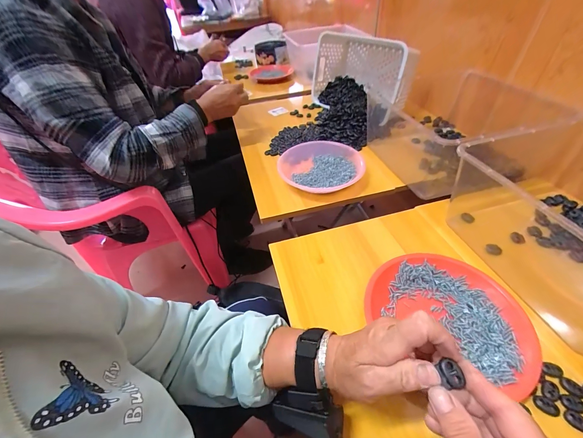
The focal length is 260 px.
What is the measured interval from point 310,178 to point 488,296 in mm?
381

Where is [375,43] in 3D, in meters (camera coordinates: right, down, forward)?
(0.252, -0.525, 0.783)

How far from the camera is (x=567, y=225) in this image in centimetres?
28.0

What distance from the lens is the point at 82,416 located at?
17.0 centimetres

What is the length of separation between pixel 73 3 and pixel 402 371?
0.762 metres

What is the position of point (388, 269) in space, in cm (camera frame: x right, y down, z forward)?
(14.6, 7.6, 39.4)

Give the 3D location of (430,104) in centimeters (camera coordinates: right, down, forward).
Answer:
(44.0, -36.1, 82.7)

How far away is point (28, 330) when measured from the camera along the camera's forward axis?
0.163 meters

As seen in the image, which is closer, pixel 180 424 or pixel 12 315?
pixel 12 315

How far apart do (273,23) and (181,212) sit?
229.6 centimetres

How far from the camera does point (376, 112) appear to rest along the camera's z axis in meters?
0.742

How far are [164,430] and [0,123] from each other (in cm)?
63.4

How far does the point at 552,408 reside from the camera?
281 millimetres

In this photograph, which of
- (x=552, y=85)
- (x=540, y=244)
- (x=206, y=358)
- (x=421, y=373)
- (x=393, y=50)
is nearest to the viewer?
(x=421, y=373)

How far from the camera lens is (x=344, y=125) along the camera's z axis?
0.752 m

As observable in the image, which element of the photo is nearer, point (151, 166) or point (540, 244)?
point (540, 244)

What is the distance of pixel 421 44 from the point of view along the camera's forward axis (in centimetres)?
92.2

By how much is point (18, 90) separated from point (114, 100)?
0.446 ft

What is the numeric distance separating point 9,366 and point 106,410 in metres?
0.065

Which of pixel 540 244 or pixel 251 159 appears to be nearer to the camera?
pixel 540 244

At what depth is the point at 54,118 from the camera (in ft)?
1.411

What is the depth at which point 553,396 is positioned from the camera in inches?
11.31

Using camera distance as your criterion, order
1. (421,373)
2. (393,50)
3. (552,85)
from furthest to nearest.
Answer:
(393,50) > (552,85) > (421,373)
